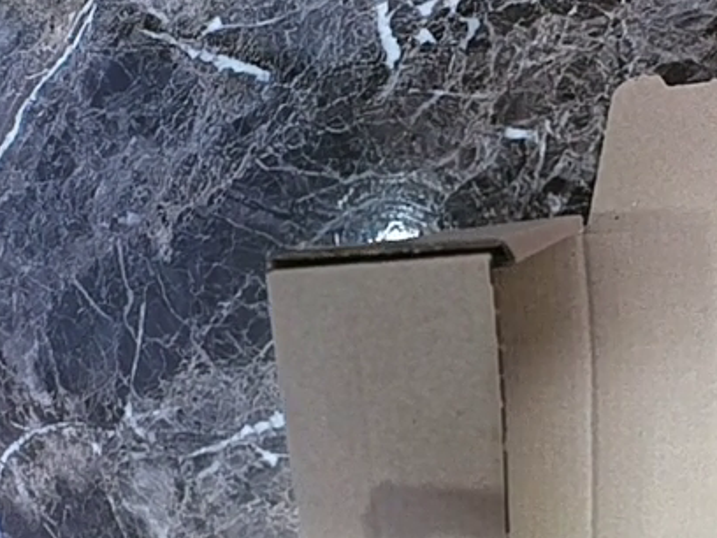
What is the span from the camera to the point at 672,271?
170 millimetres

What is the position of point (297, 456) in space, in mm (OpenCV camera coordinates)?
(-13, 40, 125)

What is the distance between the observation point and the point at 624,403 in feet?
0.589

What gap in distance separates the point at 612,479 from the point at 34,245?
31.8 centimetres

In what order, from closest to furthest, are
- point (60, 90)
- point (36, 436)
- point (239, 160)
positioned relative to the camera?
point (239, 160), point (60, 90), point (36, 436)

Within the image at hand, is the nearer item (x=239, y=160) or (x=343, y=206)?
(x=343, y=206)

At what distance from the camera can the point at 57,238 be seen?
30.7cm

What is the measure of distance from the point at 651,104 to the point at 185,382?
0.223 metres

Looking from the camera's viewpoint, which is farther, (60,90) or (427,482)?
(60,90)

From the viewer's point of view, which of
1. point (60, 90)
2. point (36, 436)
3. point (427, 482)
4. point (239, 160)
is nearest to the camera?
point (427, 482)

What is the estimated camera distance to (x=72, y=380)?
0.310m

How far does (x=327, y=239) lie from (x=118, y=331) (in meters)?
0.132

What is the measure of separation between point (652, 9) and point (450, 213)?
9.7cm

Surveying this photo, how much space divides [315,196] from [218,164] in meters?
0.050

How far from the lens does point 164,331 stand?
27.0 centimetres

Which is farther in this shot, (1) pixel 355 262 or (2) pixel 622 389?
(2) pixel 622 389

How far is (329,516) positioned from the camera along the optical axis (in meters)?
0.122

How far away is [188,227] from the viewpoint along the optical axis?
0.258 metres

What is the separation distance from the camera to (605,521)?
184 millimetres

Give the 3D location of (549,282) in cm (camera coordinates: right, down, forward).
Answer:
(6.2, 0.4, 18.9)

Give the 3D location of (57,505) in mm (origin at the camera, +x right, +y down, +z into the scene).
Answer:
(-195, 153, 337)

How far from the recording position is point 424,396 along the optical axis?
0.108m

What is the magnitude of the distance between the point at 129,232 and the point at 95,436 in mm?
119
